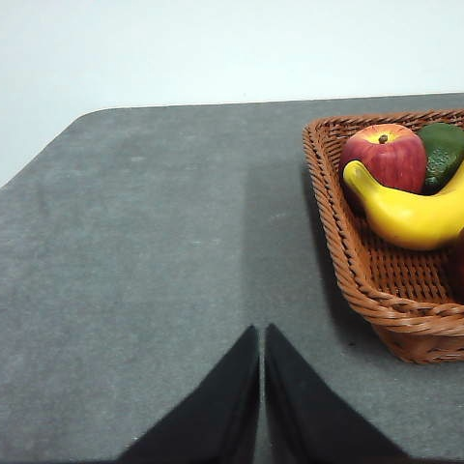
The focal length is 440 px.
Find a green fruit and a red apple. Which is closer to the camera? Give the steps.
Green fruit: at (445, 140), depth ≈ 38.0 cm
Red apple: at (389, 149), depth ≈ 33.4 cm
Comparison: 33.4 < 38.0
Closer to the camera: red apple
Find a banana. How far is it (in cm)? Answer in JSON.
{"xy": [413, 221], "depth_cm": 29.5}
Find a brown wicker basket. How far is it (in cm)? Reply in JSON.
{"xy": [393, 285], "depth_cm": 30.0}
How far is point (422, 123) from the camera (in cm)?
42.5
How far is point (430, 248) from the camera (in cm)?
31.1
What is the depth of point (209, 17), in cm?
62.4
